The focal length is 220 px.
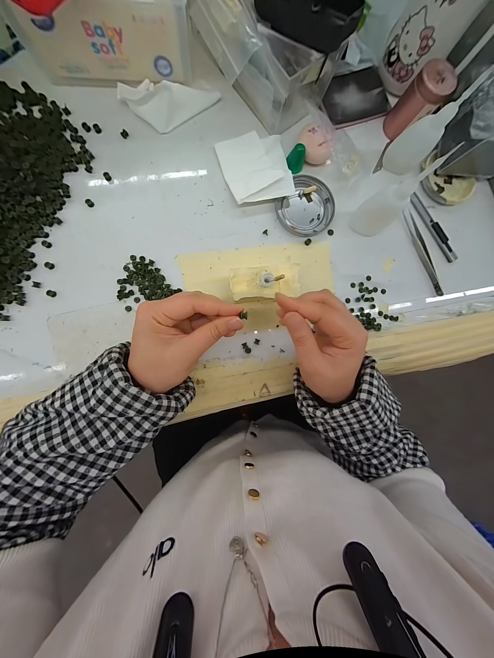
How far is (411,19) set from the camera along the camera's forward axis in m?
0.26

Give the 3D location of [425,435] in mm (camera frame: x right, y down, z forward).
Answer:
(949, 565, 1165)

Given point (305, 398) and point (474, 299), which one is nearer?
point (305, 398)

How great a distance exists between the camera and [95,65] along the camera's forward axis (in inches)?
9.99

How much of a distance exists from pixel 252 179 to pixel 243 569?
1.257 ft

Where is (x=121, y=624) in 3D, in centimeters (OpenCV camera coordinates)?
(-8.0, 18.7, 13.9)

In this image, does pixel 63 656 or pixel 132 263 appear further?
pixel 132 263

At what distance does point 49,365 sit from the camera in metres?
0.26

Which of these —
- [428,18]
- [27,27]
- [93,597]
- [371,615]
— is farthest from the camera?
[428,18]

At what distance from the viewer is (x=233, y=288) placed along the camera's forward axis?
24.9 centimetres

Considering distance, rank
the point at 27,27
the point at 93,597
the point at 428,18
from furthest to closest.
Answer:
the point at 428,18 → the point at 27,27 → the point at 93,597

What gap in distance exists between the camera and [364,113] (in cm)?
31.1

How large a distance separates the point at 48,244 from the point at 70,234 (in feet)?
0.09

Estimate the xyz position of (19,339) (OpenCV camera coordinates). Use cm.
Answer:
(-26.4, 1.2, 25.5)

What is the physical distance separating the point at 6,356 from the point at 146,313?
0.687ft

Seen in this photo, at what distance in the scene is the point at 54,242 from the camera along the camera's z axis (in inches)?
10.29

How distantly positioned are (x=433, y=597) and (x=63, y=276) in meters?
0.43

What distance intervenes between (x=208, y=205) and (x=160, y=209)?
0.198 ft

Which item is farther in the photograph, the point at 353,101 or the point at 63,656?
the point at 353,101

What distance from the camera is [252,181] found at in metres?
0.28

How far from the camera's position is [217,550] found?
171 mm

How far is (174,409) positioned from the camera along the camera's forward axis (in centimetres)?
19.5

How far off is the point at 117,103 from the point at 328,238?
31.3 centimetres
